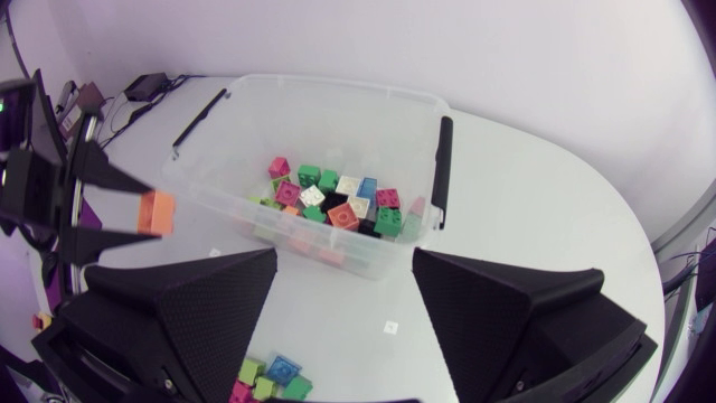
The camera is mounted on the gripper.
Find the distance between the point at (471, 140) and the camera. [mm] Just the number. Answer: 458
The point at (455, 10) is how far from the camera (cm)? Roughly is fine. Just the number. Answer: 35
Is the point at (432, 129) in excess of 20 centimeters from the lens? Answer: Yes
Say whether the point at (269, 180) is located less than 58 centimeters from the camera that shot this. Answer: Yes
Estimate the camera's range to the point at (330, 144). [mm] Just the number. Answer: 355
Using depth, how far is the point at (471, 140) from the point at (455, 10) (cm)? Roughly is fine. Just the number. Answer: 26
